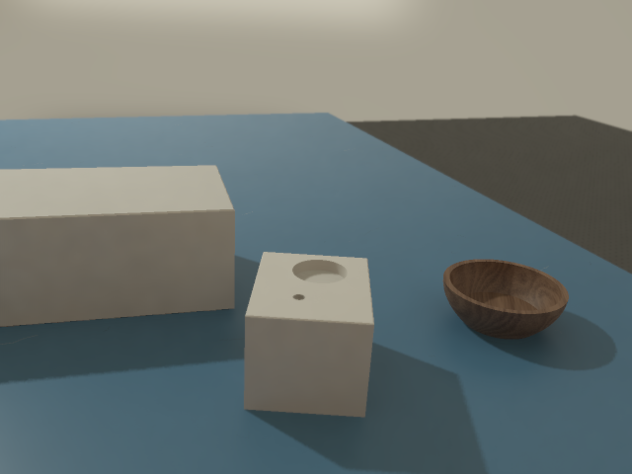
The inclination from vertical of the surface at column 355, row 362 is 0 degrees.
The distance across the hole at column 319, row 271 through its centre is 2.6 cm.
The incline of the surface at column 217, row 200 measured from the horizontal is 0 degrees.
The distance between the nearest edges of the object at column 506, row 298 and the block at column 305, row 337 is 5.1 cm.
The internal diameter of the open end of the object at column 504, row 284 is 6.0 cm.
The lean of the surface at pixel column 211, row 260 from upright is 0 degrees.
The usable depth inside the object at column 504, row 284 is 1.7 cm.
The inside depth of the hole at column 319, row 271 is 0.6 cm.
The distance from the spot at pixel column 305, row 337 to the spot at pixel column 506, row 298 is 16.2 cm.
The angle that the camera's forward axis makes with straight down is 68 degrees.
